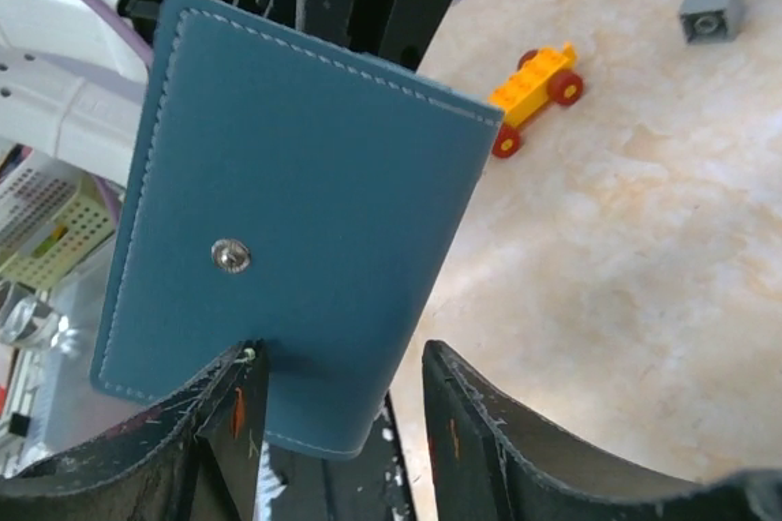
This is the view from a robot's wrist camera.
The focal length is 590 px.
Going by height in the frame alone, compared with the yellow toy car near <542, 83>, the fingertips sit lower.
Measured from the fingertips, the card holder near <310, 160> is 4.9 centimeters away.
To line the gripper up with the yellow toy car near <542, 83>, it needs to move 15.5 centimeters right.
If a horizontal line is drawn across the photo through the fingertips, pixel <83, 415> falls below it.
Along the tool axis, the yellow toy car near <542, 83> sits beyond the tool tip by 34.2 centimeters.
